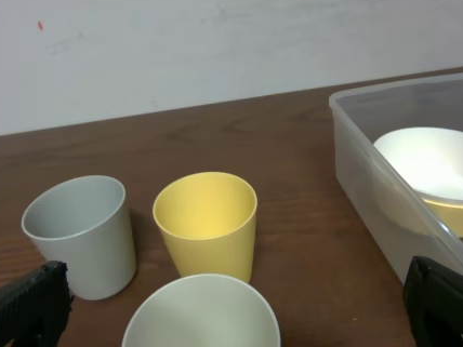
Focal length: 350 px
> The pale round plastic cup at 74,223 is on the left or the right of the end effector?
Left.
> Relative to my fingertips, how far to the side is the yellow cup at 203,208? [cm]
2.2 cm to the left.
> In the direction the gripper is pointing, how far off is the yellow cup at 203,208? [cm]
17.8 cm.
